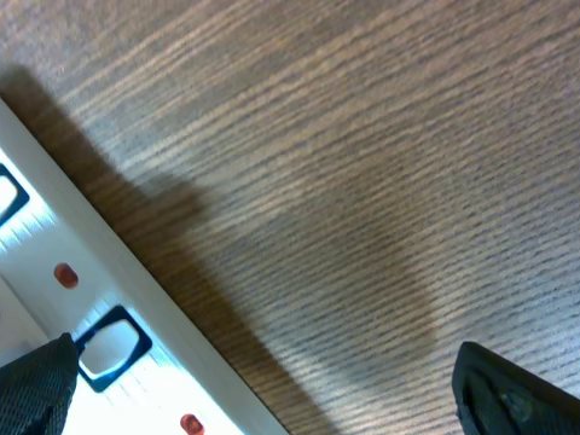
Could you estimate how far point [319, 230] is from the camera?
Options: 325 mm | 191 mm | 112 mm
112 mm
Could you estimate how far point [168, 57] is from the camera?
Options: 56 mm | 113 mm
113 mm
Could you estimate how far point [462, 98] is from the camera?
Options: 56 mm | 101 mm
101 mm
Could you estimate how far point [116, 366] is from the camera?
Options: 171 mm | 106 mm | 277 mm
106 mm
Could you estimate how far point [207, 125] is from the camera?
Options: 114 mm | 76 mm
114 mm
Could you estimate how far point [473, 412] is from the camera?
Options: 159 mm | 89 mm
89 mm
